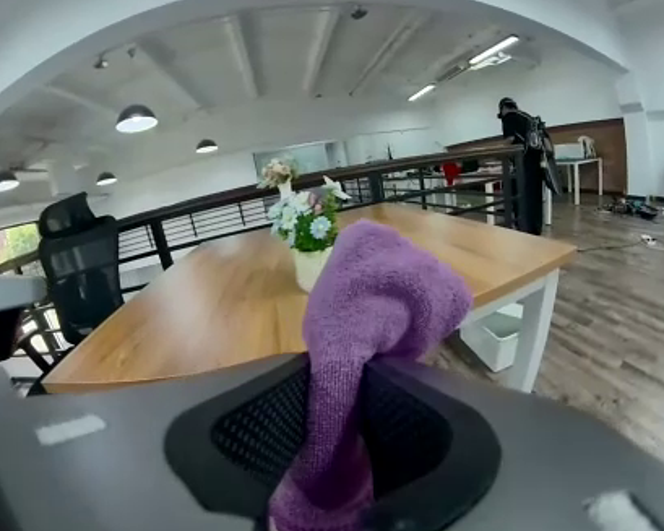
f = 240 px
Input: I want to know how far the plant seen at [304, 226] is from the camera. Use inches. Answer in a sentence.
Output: From the viewpoint of this photo, the plant seen at [304, 226] is 16 in away.
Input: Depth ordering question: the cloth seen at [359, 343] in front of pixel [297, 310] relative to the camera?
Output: Yes.
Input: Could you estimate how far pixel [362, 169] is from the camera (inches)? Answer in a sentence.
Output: In this image, the depth of pixel [362, 169] is roughly 52 in.
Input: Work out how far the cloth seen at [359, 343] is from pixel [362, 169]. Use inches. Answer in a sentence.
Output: The real-world distance between the cloth seen at [359, 343] and pixel [362, 169] is approximately 53 in.
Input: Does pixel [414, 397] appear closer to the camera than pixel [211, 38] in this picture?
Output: Yes.
